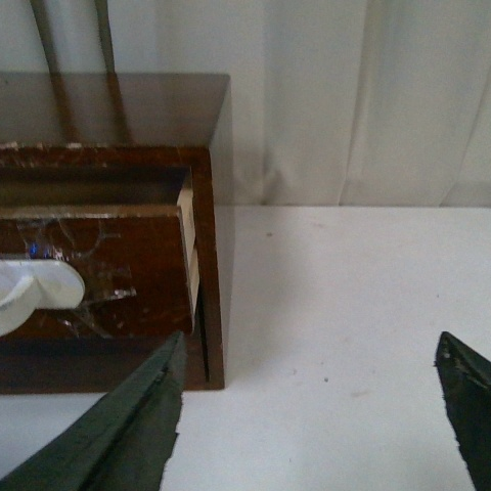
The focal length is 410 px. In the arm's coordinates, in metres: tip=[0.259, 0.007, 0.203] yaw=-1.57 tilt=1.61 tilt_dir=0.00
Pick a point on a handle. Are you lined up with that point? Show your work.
Handle: pixel (35, 283)
Going straight down, the gripper lands: below the picture
Gap right in the picture ≈ -0.126 m
Gap up in the picture ≈ 0.092 m
Picture right, in the arm's axes = (cos(yaw), sin(yaw)) = (cos(-1.57), sin(-1.57)) = (0.001, -1.000)
Picture up, in the arm's axes = (-sin(yaw), cos(yaw)) = (1.000, 0.001)
Move = gap right * picture right + gap up * picture up = -0.126 * (0.001, -1.000) + 0.092 * (1.000, 0.001) = (0.092, 0.126) m
Goal = tip + move = (0.259, 0.007) + (0.092, 0.126) = (0.351, 0.133) m
Length of the move = sqrt(0.092^2 + 0.126^2) = 0.156 m
Lined up (within 0.02 m)? 0.156 >= 0.02, so no
